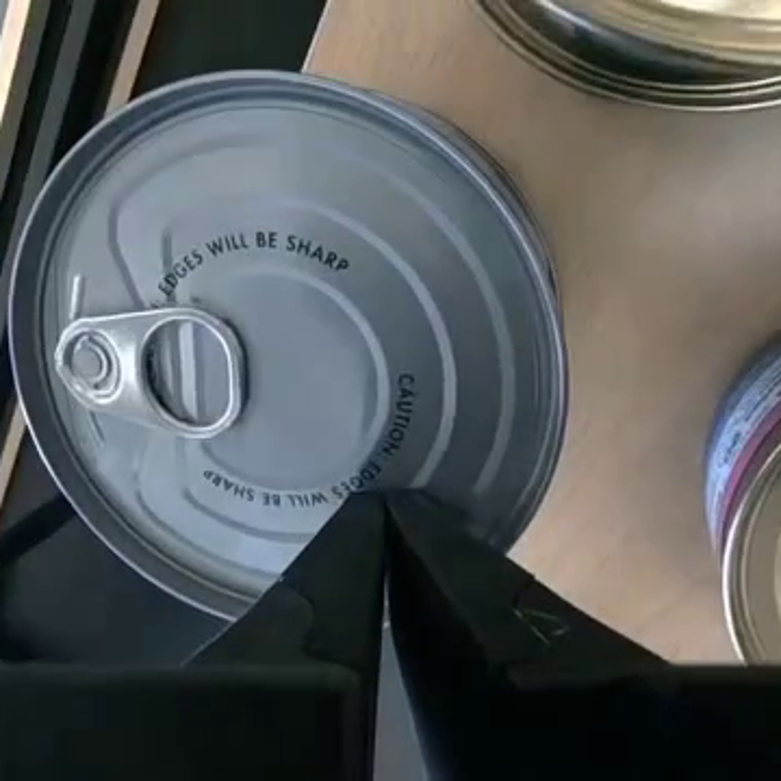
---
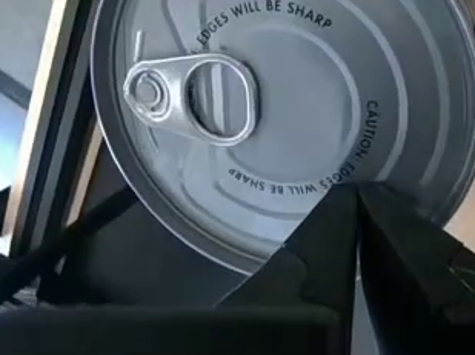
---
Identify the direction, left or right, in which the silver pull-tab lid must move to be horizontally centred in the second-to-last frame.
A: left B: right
B
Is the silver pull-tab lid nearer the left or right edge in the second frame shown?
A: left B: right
A
